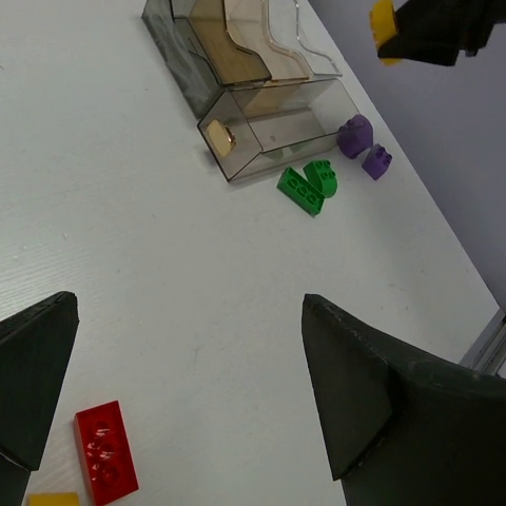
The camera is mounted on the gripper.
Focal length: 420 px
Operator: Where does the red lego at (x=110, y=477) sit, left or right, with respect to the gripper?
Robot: It's left for the red lego at (x=110, y=477).
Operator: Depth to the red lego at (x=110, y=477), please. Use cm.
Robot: 29.0 centimeters or so.
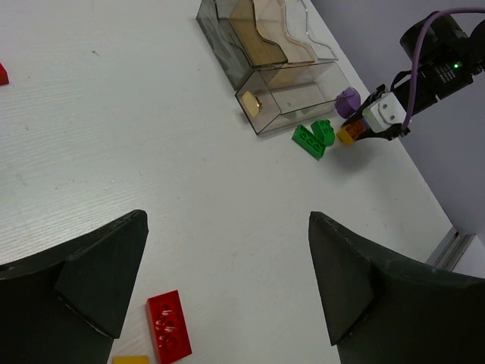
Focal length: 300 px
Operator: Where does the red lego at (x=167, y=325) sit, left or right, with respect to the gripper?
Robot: It's left for the red lego at (x=167, y=325).
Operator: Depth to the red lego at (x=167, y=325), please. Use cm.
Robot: 29.9 centimeters or so.
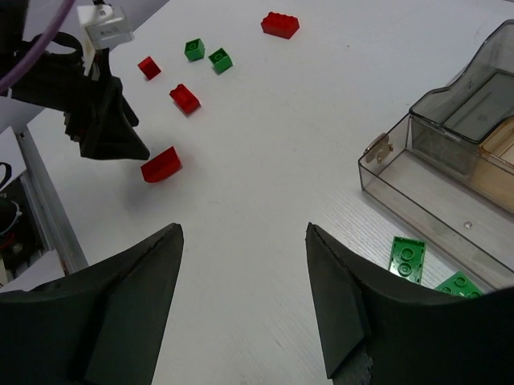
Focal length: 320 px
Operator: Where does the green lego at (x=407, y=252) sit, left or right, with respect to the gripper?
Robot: It's right for the green lego at (x=407, y=252).
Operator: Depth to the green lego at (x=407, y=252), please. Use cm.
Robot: 33.1 centimeters or so.
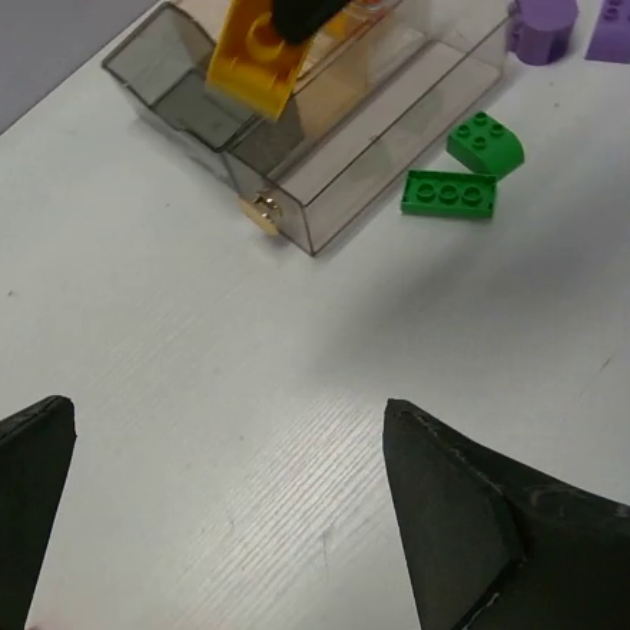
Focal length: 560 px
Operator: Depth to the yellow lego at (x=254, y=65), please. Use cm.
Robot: 21.9 centimeters or so.
